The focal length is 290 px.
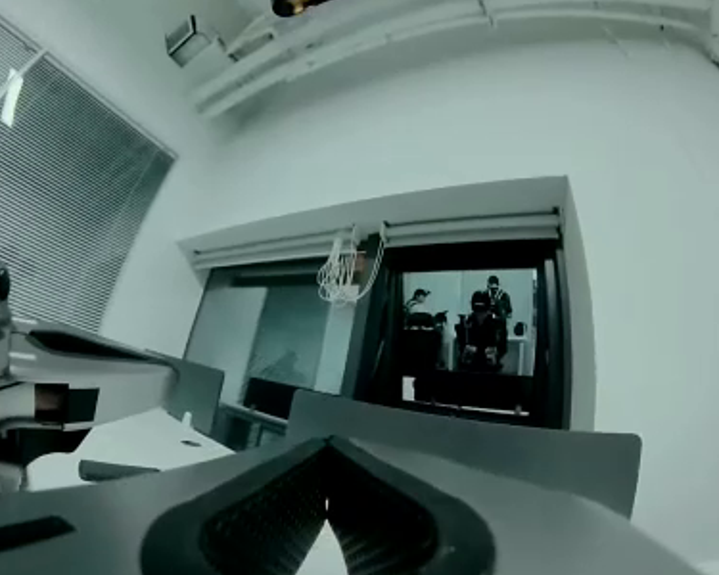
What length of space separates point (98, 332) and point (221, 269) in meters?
0.93

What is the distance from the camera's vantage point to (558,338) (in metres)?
0.92

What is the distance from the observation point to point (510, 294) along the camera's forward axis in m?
1.19

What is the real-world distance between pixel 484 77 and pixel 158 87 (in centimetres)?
207.3

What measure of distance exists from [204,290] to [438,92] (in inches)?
76.54

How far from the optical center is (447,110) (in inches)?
47.29

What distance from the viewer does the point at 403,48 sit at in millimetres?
1613

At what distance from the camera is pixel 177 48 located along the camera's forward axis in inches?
60.34

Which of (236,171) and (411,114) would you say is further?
(236,171)

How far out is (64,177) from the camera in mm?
1108

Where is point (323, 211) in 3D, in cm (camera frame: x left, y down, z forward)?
(15.8, -33.7, 126.0)

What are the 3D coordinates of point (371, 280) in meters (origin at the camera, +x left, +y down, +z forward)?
(-0.049, -0.028, 1.229)

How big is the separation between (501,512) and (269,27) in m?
2.41

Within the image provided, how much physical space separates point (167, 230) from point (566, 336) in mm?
2220

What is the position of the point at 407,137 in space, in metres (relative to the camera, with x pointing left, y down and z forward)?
(-0.222, -0.668, 1.220)

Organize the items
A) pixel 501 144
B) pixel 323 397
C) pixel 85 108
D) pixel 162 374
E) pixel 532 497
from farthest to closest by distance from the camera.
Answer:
1. pixel 85 108
2. pixel 501 144
3. pixel 323 397
4. pixel 532 497
5. pixel 162 374

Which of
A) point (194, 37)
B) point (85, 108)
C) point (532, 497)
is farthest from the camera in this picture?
point (194, 37)

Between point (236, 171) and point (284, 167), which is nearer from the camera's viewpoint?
point (284, 167)

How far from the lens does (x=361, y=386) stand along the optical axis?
113.2cm

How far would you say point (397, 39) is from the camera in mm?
1306

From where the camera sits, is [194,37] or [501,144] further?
[194,37]

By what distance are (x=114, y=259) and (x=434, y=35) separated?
248.2 cm

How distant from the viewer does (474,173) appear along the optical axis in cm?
99.9
